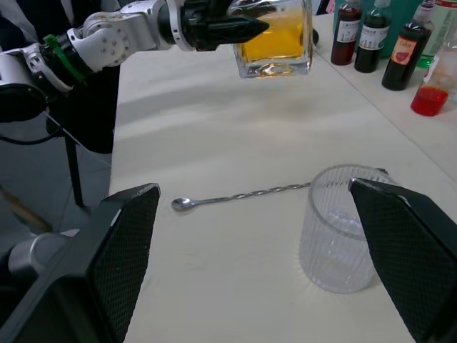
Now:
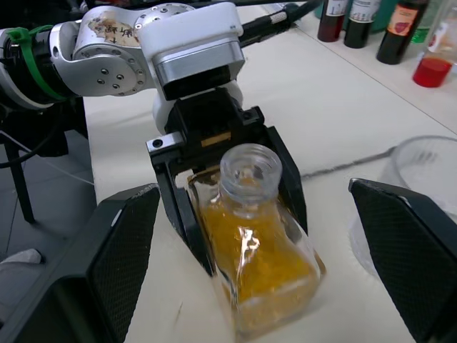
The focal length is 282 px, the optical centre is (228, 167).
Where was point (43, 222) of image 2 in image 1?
[90, 207]
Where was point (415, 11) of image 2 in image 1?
[415, 43]
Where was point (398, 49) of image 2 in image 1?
[401, 76]
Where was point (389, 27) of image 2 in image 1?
[392, 56]
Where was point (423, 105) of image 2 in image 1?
[412, 132]
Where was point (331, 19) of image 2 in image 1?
[342, 45]
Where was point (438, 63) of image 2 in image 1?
[433, 92]
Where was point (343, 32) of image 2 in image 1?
[354, 56]
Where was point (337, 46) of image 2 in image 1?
[347, 69]
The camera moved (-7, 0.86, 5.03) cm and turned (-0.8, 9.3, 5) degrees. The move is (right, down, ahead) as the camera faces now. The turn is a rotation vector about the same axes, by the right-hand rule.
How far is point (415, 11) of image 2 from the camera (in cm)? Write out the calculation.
In image 1: (415, 43)
Lens distortion: small
Corrected for the turn = (415, 43) rotated by (0.8, -9.3, -5) degrees = (346, 36)
Shift in x = 346 - 415 = -69 px
Pixels from centre = 346 - 228 = 118 px
Depth = (focal length × move right - pixels from centre × move ahead) / shift = (282 × (-7) - 118 × 5.03) / (-69) = (-1974 - 593.54) / (-69) = -2567.54 / (-69) = 37.2 cm
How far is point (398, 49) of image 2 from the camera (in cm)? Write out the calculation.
In image 1: (401, 76)
Lens distortion: small
Corrected for the turn = (401, 76) rotated by (0.8, -9.3, -5) degrees = (336, 67)
Shift in x = 336 - 398 = -62 px
Pixels from centre = 336 - 228 = 108 px
Depth = (focal length × move right - pixels from centre × move ahead) / shift = (282 × (-7) - 108 × 5.03) / (-62) = (-1974 - 543.24) / (-62) = -2517.24 / (-62) = 40.6 cm
